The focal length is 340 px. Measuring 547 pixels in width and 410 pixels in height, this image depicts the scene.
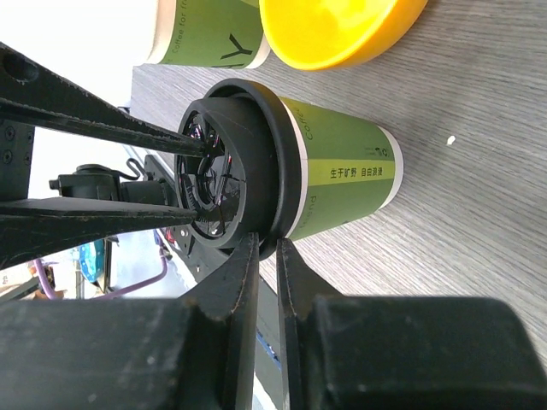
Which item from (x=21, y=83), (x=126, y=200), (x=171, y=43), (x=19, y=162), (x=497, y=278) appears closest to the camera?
(x=21, y=83)

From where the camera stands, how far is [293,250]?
0.397ft

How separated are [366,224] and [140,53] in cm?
20.5

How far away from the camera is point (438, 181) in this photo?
19.1 centimetres

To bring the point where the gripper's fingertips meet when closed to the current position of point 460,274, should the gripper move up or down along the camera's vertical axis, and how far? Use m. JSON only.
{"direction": "down", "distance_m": 0.021}

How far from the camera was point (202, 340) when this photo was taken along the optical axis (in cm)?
4.6

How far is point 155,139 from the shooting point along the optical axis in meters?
0.141

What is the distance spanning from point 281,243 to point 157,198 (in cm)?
38.6

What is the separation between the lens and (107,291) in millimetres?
840

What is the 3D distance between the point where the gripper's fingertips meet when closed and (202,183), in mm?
44

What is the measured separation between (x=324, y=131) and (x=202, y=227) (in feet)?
0.241

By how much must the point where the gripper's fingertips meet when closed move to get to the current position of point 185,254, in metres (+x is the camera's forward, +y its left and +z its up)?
(0.315, 0.121, -0.052)

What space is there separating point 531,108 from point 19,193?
0.777 ft

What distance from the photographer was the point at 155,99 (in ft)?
1.711

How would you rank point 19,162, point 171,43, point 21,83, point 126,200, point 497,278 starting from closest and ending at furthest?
point 21,83 → point 19,162 → point 497,278 → point 171,43 → point 126,200

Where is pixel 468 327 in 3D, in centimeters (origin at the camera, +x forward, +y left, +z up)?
(3.2, -1.9, -1.2)

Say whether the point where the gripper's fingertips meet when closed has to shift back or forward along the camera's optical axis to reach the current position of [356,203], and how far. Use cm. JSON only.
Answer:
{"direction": "forward", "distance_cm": 2.2}

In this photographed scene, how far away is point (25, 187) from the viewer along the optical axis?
15.2cm

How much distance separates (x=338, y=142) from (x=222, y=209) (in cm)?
6.1

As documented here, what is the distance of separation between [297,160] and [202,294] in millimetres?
70

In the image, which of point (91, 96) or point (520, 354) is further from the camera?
point (91, 96)

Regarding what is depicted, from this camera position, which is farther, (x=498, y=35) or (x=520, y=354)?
(x=498, y=35)

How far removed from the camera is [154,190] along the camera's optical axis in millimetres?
476

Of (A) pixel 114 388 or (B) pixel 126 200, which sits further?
(B) pixel 126 200

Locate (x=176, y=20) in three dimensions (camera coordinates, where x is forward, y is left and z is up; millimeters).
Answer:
(231, 68, 128)

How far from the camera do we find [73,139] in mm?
684

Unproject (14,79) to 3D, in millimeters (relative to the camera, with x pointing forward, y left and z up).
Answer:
(101, 79, 38)
